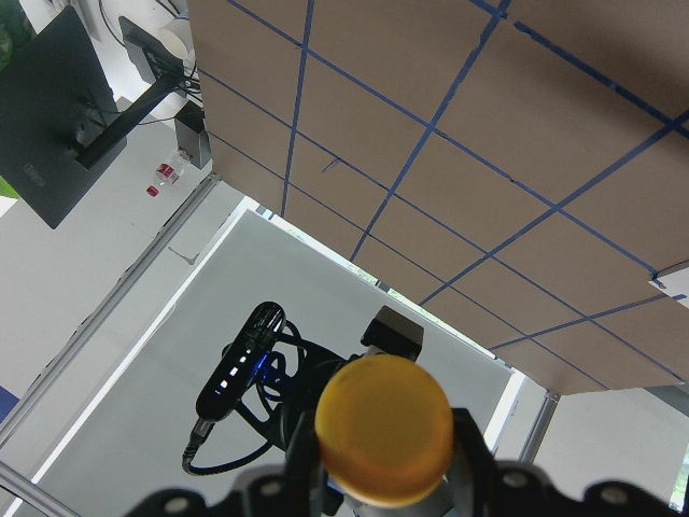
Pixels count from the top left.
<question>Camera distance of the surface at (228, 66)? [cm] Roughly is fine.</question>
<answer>94</answer>
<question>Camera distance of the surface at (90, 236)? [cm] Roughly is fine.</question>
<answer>248</answer>
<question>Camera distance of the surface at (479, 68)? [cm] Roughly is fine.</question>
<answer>66</answer>
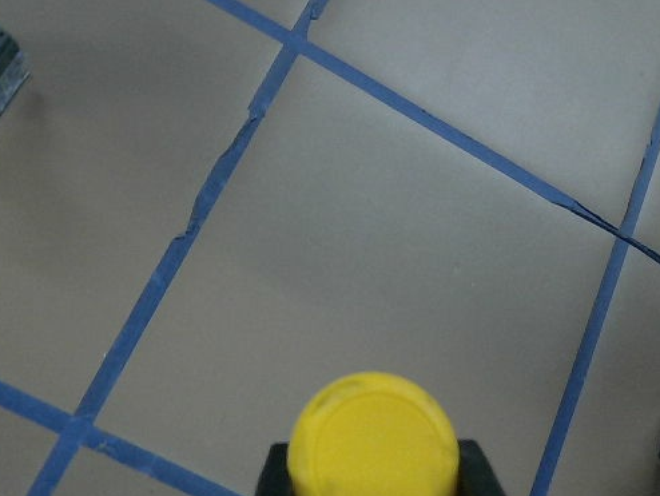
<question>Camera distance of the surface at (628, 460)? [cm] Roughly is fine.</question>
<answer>38</answer>
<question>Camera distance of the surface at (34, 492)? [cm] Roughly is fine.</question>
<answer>29</answer>
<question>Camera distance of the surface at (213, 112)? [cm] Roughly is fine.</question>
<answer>34</answer>
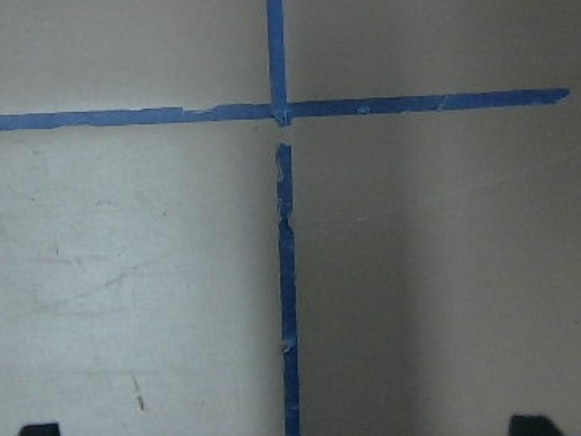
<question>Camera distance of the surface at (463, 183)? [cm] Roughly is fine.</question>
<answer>49</answer>
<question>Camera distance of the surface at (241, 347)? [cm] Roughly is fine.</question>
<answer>50</answer>
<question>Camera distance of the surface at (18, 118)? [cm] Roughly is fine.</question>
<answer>46</answer>
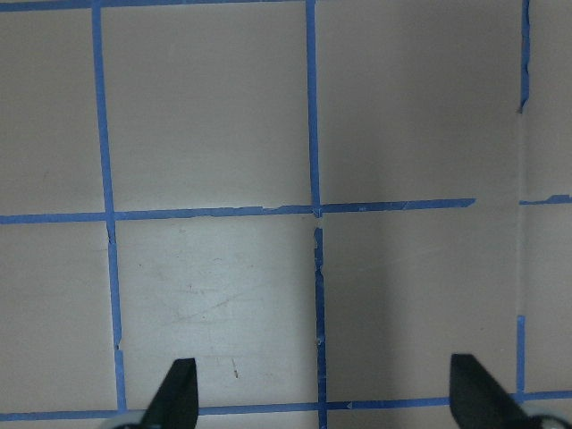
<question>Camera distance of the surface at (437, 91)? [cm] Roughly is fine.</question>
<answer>47</answer>
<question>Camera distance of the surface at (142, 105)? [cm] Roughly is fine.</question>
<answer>47</answer>
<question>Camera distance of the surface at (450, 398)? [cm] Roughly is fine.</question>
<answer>14</answer>
